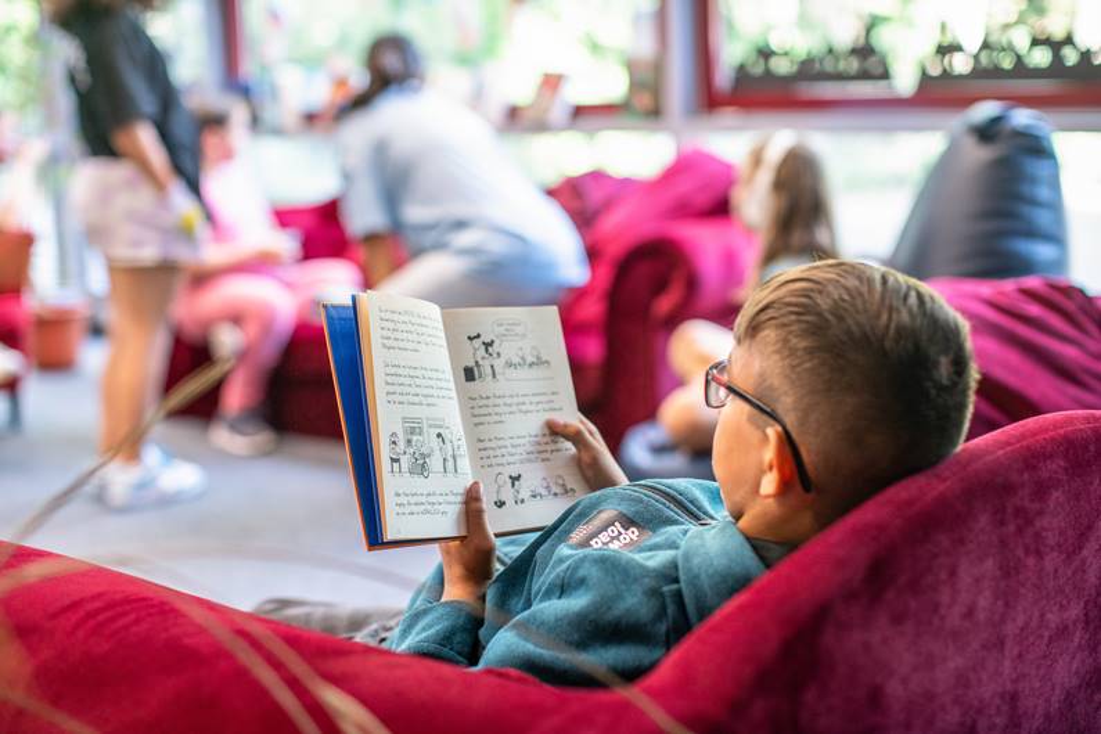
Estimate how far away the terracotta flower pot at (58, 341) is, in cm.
600.4
